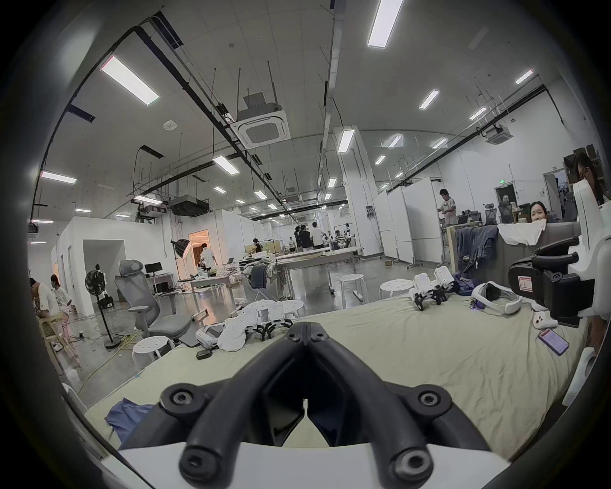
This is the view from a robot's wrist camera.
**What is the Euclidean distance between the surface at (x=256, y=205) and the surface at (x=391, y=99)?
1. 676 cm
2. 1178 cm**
1. 676 cm

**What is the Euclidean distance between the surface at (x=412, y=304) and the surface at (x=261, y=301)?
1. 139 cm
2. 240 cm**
1. 139 cm

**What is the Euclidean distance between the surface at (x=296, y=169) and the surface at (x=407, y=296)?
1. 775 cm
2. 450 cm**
1. 775 cm

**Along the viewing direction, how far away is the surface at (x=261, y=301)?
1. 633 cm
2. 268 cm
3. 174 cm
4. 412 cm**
3. 174 cm

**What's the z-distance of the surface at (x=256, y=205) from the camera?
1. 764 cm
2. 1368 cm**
1. 764 cm

